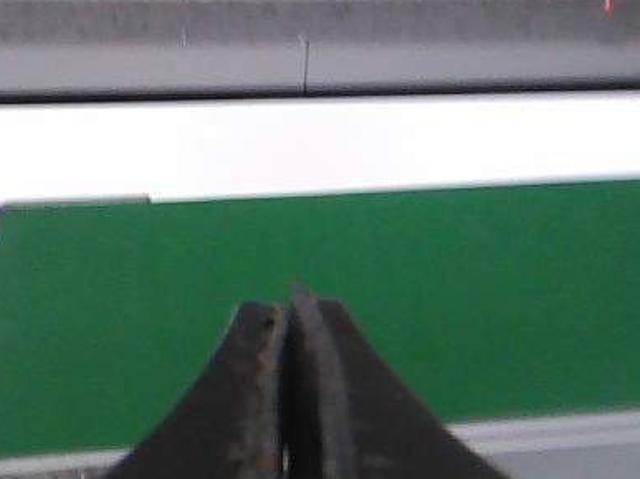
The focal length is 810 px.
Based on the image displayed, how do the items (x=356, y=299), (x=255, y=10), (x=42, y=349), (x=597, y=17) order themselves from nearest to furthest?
(x=42, y=349)
(x=356, y=299)
(x=255, y=10)
(x=597, y=17)

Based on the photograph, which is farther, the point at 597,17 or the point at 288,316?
the point at 597,17

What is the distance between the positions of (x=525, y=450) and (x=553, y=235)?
0.381ft

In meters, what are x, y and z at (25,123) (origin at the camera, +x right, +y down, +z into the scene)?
(-0.213, -0.084, 0.575)

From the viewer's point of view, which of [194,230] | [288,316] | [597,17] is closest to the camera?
[288,316]

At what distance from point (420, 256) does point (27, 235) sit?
0.642ft

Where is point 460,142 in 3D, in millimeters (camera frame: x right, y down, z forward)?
(101, -70, 585)

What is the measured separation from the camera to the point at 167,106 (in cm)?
59.9

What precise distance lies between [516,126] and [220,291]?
1.028 feet

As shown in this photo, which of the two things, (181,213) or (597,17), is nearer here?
(181,213)

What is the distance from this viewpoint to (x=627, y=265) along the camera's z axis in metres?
0.406

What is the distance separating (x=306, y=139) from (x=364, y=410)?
50.5 cm

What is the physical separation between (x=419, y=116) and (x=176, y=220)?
10.12 inches

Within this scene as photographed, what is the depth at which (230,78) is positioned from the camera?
601 millimetres

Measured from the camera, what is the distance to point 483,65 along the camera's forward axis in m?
0.617

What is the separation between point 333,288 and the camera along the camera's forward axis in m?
0.385

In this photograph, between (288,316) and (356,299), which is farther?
(356,299)

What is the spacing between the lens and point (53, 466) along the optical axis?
31.4cm

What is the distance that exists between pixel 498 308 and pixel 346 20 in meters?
0.274

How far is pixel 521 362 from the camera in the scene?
35.9 centimetres

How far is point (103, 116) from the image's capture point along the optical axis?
0.585 metres

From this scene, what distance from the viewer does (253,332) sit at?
0.106m

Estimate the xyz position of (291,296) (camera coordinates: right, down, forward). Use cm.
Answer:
(-0.4, 0.8, 11.9)
